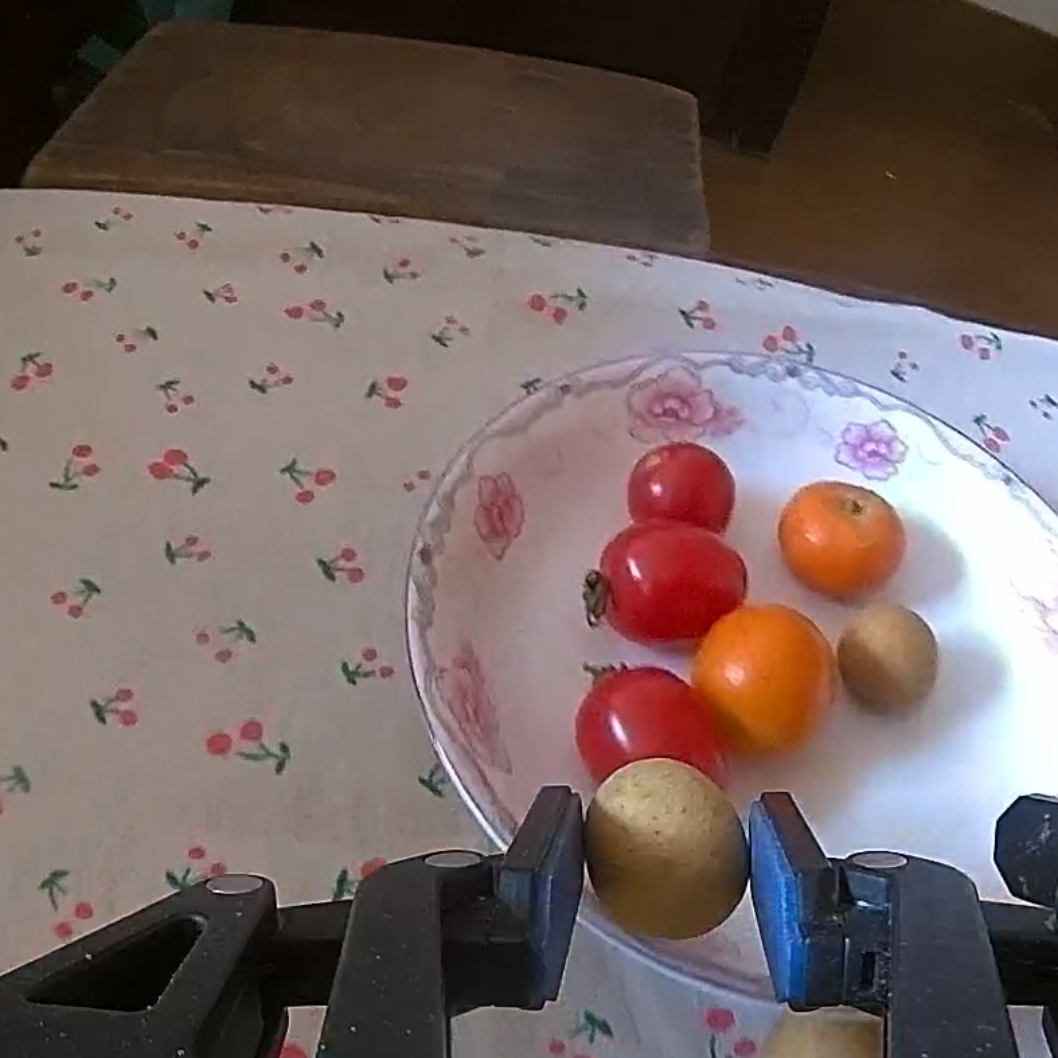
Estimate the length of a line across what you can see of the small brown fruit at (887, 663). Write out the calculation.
Real span ~ 2.7 cm
Opposite edges: (887, 604), (887, 714)
Span in pixels = 714 - 604 = 110 px
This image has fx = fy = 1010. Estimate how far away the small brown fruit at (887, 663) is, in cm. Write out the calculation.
Depth = focal length * real span / span in pixels = 1010 * 2.7 / 110 = 24.8 cm
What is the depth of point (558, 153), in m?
0.389
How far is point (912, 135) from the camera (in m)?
1.071
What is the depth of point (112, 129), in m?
0.334
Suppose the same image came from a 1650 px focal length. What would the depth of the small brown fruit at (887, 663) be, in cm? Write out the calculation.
Depth = focal length * real span / span in pixels = 1650 * 2.7 / 110 = 40.5 cm
